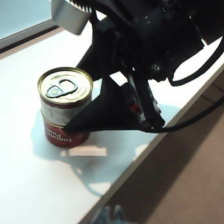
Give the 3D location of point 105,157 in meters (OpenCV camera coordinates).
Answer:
(-0.007, 0.050, 0.325)

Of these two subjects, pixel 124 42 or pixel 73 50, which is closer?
pixel 124 42

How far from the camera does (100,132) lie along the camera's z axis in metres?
0.35

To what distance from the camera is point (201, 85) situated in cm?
42.2

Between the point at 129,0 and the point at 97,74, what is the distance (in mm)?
313

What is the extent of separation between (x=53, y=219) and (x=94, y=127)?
0.09 metres

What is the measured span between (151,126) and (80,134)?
9.9 cm

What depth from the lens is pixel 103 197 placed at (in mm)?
297

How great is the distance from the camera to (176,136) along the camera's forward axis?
121.5 cm

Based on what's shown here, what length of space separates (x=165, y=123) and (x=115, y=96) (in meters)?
0.14

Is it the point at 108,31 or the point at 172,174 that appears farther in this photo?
the point at 172,174

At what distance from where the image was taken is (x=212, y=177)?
42.89 inches

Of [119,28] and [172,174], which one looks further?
[172,174]

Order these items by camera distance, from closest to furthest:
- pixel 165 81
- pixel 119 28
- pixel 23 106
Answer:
pixel 119 28 → pixel 23 106 → pixel 165 81

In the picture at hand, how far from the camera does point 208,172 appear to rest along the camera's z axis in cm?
110.2

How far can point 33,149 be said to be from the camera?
32.6 cm

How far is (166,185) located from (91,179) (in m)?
0.81

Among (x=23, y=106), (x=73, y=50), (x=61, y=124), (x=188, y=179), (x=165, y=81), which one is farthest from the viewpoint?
(x=188, y=179)

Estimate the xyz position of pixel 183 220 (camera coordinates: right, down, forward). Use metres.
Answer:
(0.238, 0.362, 0.970)

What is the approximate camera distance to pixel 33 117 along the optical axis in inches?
14.04

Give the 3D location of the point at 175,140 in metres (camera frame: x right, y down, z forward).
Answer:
(0.265, 0.118, 1.200)

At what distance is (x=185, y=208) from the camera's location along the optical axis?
1.00 metres

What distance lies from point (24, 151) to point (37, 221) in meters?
0.08
